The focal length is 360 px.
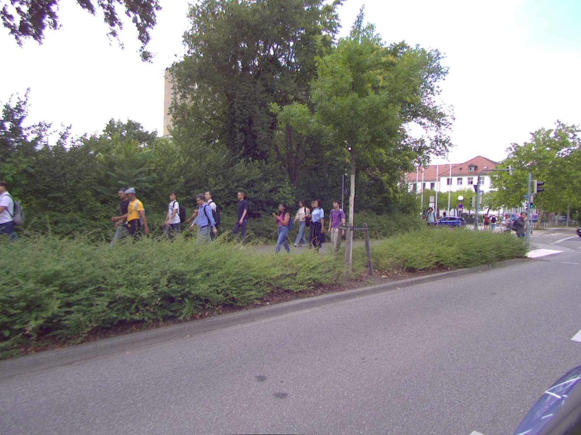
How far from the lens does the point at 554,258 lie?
14177mm

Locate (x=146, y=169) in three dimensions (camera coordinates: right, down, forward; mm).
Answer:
(-4290, -1389, 10425)

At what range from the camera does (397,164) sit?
65.6 feet

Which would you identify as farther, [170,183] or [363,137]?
[170,183]

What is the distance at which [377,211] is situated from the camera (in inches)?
845

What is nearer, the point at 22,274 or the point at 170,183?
the point at 22,274

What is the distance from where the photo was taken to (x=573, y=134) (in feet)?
145

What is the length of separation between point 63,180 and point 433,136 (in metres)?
29.9

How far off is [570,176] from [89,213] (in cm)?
4780

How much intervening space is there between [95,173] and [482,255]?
1181 cm

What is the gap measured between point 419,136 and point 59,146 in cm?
3045

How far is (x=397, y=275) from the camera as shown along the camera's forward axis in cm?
835

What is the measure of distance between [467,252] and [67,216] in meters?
10.9

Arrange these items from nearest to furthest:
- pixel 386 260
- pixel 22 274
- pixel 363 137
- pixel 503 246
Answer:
pixel 22 274 → pixel 363 137 → pixel 386 260 → pixel 503 246

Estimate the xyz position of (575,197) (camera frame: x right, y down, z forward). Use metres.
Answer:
(39.28, -2.74, 52.58)

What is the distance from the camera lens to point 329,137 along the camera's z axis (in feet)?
25.3

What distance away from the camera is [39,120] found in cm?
1000

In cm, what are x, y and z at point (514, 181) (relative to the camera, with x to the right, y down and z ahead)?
(2676, -417, 4517)

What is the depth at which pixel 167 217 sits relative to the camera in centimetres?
1035

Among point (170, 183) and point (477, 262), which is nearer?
point (477, 262)

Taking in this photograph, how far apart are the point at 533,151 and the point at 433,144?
62.4 ft

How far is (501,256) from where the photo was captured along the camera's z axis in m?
12.2

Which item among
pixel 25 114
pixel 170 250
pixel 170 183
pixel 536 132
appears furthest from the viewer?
pixel 536 132
